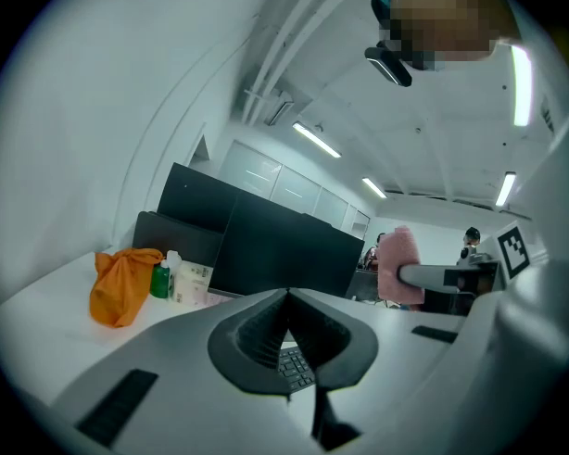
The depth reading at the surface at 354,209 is 418 cm.
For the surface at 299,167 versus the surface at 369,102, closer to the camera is the surface at 369,102.
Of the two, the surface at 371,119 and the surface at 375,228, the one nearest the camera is the surface at 371,119.
